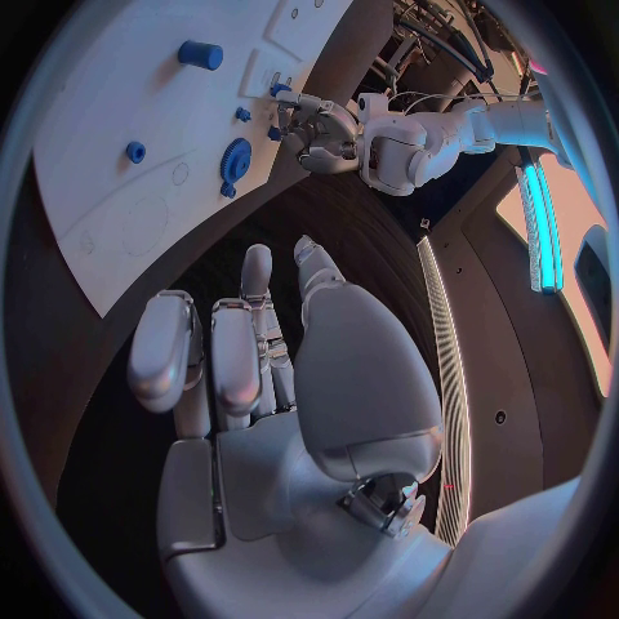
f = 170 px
In camera coordinates, pixel 208,167 has a depth of 184mm.
Pixel 436,294 is at a depth of 1622mm.
From the viewpoint of this photo, pixel 240,136 is 199mm away.
From the lens, pixel 270,146 is about 288mm away.
